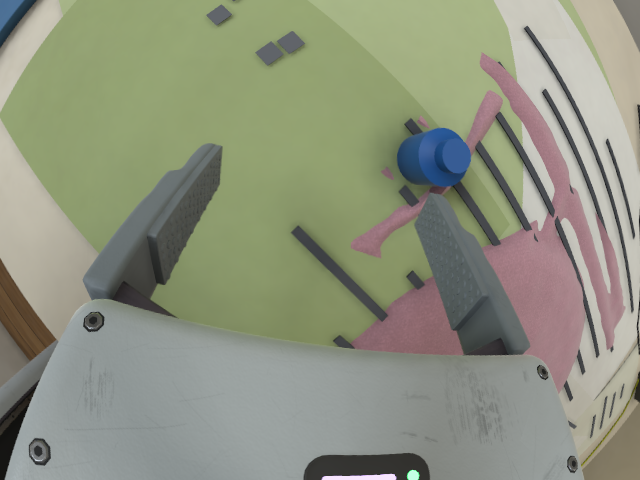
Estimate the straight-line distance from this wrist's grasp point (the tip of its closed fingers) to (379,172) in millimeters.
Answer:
96

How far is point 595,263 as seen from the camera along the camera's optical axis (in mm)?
275

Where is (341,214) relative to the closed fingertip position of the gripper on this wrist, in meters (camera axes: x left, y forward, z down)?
(-0.014, 0.084, 0.007)

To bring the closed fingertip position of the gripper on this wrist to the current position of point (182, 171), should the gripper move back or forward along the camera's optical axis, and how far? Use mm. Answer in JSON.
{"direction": "back", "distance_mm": 41}

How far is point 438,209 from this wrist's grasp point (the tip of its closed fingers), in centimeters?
5.6

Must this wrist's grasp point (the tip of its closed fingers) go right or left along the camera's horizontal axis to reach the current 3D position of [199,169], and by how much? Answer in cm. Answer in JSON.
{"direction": "left", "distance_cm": 5.1}

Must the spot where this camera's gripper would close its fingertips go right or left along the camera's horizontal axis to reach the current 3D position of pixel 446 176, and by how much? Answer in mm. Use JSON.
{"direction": "right", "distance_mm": 84}

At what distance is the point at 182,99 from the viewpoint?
7.74 inches

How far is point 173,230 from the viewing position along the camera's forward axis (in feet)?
0.288

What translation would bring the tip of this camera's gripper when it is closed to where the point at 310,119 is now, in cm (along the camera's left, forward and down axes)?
(1.0, 6.8, -6.5)

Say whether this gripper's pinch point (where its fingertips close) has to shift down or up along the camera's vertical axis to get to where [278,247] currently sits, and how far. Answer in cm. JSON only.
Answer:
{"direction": "down", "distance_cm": 3.2}

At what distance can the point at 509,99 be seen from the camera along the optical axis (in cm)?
22.5

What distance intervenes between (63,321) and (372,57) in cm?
38.9

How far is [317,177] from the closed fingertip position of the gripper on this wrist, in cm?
8.0

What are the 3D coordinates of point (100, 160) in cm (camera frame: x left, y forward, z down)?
(18.4, 19.6, -6.7)

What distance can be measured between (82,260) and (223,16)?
0.247 meters

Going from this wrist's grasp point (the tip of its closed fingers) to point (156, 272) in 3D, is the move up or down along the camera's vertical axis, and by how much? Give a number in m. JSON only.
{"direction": "down", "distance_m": 0.037}

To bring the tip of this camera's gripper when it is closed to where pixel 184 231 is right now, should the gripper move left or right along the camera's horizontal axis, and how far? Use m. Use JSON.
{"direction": "left", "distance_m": 0.052}

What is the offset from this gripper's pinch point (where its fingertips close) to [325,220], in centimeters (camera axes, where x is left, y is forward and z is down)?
(-0.1, 8.4, 1.1)

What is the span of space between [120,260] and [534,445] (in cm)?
10.3
